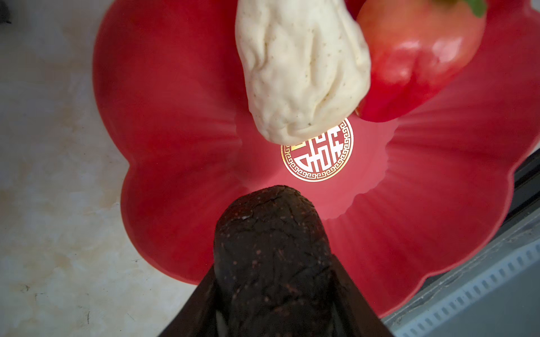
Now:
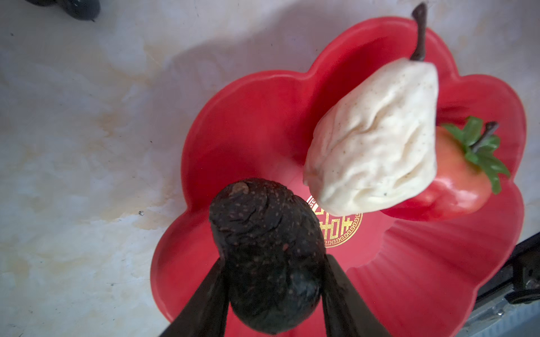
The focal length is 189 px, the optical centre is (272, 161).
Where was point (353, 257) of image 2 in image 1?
[357, 183]
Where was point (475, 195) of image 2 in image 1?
[459, 37]
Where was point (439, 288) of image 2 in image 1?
[464, 187]
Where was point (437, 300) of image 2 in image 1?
[464, 201]
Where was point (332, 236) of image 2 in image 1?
[325, 166]
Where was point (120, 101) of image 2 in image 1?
[67, 93]
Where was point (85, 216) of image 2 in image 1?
[89, 208]
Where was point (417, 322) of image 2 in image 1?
[445, 231]
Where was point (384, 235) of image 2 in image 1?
[386, 149]
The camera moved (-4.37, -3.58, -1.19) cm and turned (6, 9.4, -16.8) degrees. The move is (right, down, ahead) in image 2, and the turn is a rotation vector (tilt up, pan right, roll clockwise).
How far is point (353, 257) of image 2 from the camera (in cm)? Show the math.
In image 1: (357, 183)
Lens distortion: small, but non-square pixels can throw off triangulation
Depth by eye ≈ 18.7 cm
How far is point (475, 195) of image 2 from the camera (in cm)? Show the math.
In image 1: (459, 37)
Lens distortion: small, but non-square pixels can throw off triangulation
Depth by eye ≈ 11.3 cm
